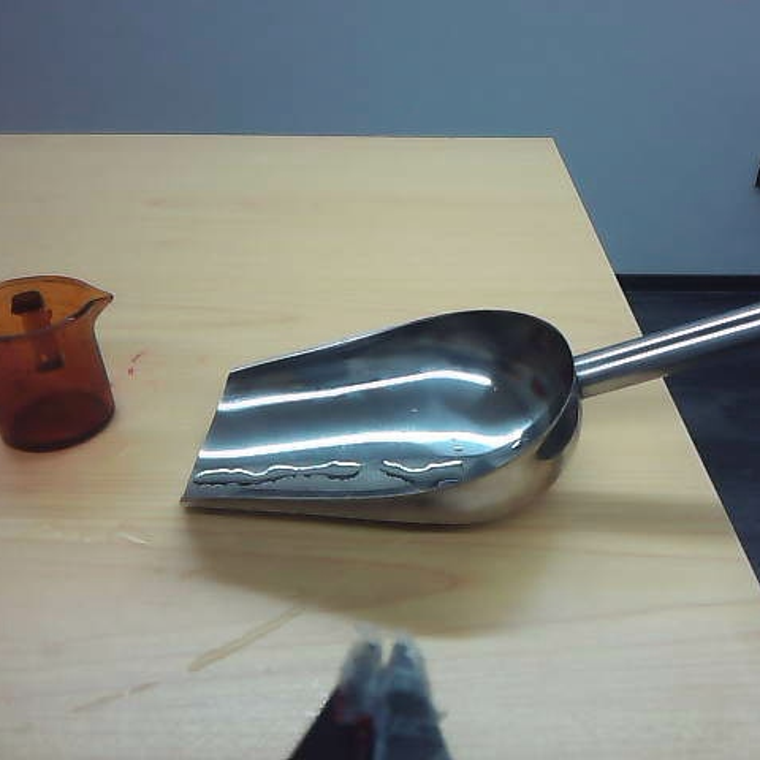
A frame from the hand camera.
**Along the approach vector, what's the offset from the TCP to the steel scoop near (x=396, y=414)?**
Close to 20.6 cm.

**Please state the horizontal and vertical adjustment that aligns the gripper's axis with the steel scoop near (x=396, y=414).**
It's 2.1 cm to the left and 10.3 cm down.

